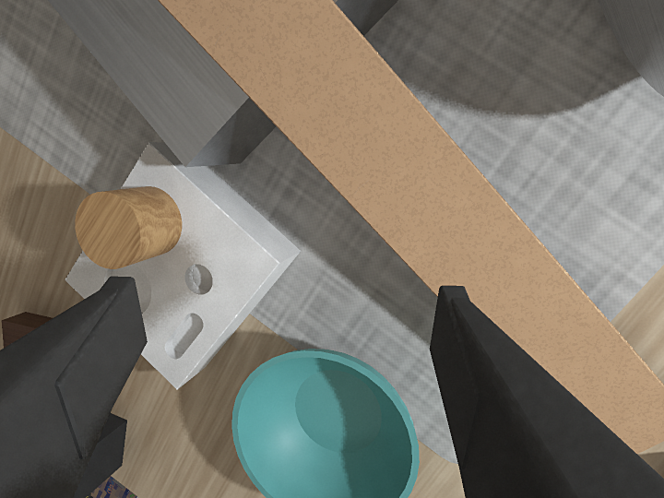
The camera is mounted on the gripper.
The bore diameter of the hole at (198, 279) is 0.015 metres.
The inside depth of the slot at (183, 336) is 0.006 metres.
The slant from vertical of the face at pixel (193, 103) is 90 deg.
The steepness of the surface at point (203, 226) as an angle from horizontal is 0 deg.
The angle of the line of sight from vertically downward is 20 deg.
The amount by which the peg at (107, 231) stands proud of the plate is 0.029 metres.
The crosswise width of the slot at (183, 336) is 0.010 metres.
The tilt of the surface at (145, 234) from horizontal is 89 deg.
